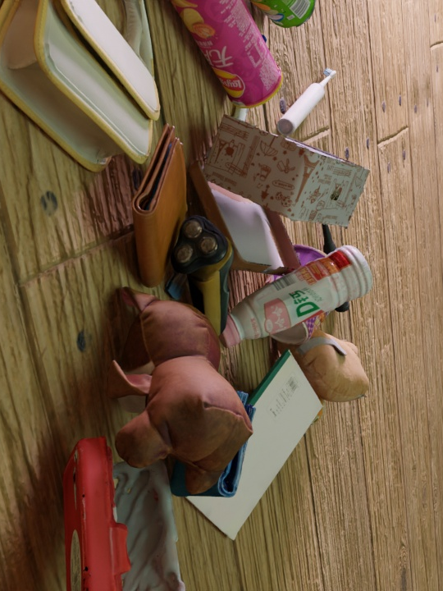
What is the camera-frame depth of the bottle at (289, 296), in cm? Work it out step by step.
Opposite edges: (225, 343), (370, 268)
True span parallel to the image plane ≈ 19.8 cm
Span in pixels = sqrt((370 - 225)^2 + (343 - 268)^2) = 163 px
Focal length ≈ 750 px
Depth = focal length * true span / span in pixels = 750 * 19.8 / 163 = 91.1 cm
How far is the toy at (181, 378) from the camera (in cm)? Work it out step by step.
Opposite edges: (190, 305), (191, 495)
True span parallel to the image plane ≈ 17.5 cm
Span in pixels = sqrt((191 - 190)^2 + (495 - 305)^2) = 190 px
Depth = focal length * true span / span in pixels = 750 * 17.5 / 190 = 69.1 cm
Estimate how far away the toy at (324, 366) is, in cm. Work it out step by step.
Opposite edges: (314, 332), (361, 397)
True span parallel to the image plane ≈ 11.8 cm
Span in pixels = sqrt((361 - 314)^2 + (397 - 332)^2) = 80 px
Depth = focal length * true span / span in pixels = 750 * 11.8 / 80 = 110.6 cm
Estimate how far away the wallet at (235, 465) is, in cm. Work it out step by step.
Opposite edges: (237, 390), (213, 497)
True span parallel to the image plane ≈ 11.4 cm
Span in pixels = sqrt((237 - 213)^2 + (497 - 390)^2) = 110 px
Depth = focal length * true span / span in pixels = 750 * 11.4 / 110 = 77.7 cm
